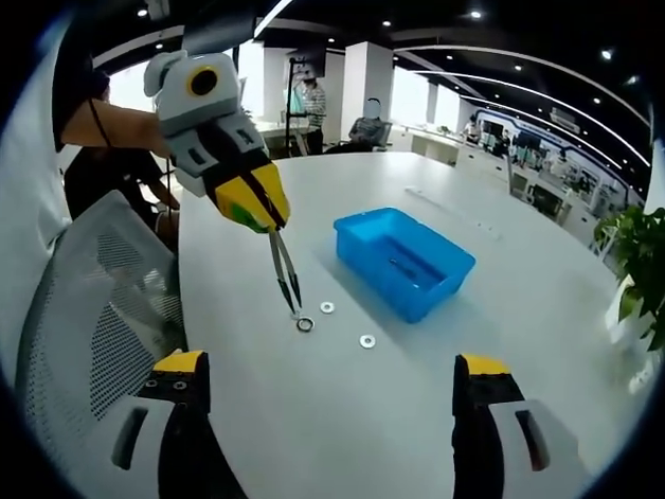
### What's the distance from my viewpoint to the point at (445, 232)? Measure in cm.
approximately 41.0 cm

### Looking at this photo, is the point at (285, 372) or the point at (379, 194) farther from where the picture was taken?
the point at (379, 194)

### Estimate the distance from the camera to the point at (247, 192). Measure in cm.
approximately 13.7 cm

